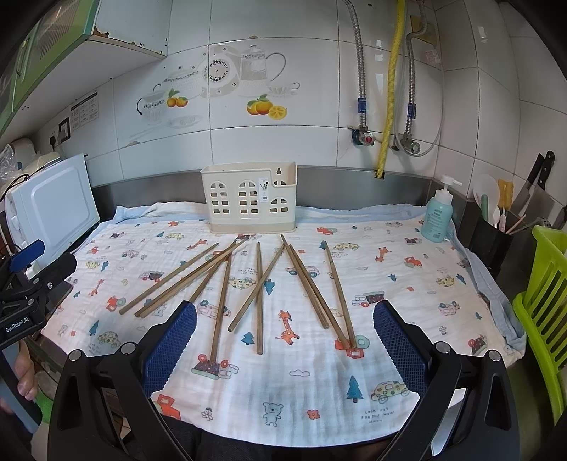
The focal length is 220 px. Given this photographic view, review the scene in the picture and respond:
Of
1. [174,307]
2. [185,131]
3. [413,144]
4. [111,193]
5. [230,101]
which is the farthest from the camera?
[111,193]

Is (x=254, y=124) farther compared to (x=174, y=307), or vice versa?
(x=254, y=124)

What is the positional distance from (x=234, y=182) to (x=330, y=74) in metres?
0.365

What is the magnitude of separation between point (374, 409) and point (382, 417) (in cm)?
1.3

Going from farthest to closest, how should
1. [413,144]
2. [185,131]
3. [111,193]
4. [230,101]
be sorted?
1. [111,193]
2. [185,131]
3. [230,101]
4. [413,144]

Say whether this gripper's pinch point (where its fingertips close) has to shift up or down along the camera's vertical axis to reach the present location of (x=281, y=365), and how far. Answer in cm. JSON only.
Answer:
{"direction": "down", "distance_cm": 10.5}

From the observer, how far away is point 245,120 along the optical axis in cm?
48.5

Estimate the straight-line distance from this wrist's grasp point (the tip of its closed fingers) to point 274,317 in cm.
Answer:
16.5

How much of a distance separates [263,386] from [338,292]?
0.583 ft

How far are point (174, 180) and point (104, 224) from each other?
28.2 cm

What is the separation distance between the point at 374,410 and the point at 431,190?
0.606m

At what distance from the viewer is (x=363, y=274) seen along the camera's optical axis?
0.352 metres

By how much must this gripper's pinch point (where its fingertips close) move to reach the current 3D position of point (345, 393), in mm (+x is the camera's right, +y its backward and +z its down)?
(65, -54, 125)

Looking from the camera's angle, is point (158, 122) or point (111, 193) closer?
point (158, 122)

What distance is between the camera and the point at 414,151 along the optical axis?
1.423 ft

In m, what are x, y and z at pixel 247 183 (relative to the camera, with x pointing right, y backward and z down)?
(-0.069, -0.409, -0.112)

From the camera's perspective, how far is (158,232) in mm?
476

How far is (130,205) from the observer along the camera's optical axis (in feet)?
1.890

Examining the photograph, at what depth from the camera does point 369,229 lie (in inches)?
18.78

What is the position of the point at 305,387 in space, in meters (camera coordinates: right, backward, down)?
(0.024, -0.195, 0.155)

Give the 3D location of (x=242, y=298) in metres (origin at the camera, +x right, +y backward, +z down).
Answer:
(-0.059, -0.310, 0.083)

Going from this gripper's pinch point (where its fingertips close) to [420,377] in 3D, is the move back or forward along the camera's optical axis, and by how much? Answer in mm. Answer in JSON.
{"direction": "back", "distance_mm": 74}

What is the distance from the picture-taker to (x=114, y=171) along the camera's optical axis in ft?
1.753

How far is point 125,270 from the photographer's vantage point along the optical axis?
1.159 feet

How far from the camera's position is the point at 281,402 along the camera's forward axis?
17.9 centimetres

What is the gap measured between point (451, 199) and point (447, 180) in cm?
4.8

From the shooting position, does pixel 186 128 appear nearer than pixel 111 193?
Yes
